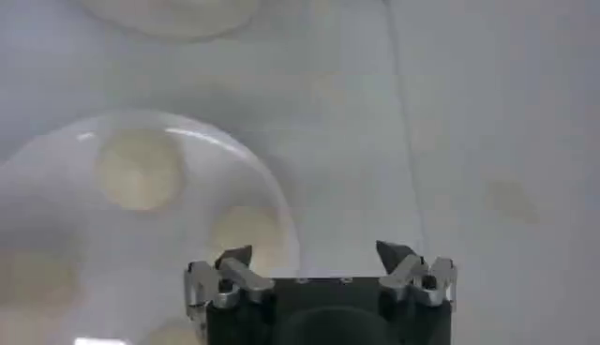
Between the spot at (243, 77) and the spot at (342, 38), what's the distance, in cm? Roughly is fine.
20 cm or so.
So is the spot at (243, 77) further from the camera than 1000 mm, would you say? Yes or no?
no
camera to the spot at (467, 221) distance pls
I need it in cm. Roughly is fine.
I'd say 40 cm.
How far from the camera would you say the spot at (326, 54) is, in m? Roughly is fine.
0.50 m.
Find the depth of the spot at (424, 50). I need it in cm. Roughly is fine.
It's roughly 43 cm from the lens.
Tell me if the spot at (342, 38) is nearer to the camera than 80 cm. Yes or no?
yes
